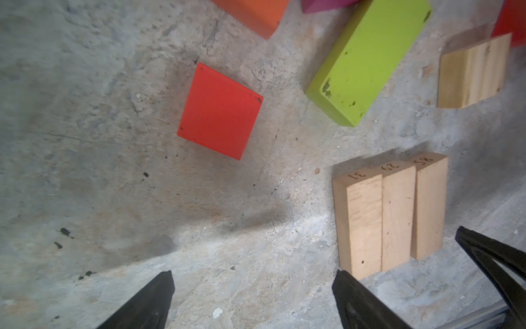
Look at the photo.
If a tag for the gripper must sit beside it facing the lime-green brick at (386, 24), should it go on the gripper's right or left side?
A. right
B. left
A
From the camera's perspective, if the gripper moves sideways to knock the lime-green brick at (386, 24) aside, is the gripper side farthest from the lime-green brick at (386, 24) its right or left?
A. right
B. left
B
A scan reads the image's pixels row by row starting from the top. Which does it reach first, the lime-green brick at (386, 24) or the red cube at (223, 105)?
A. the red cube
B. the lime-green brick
B
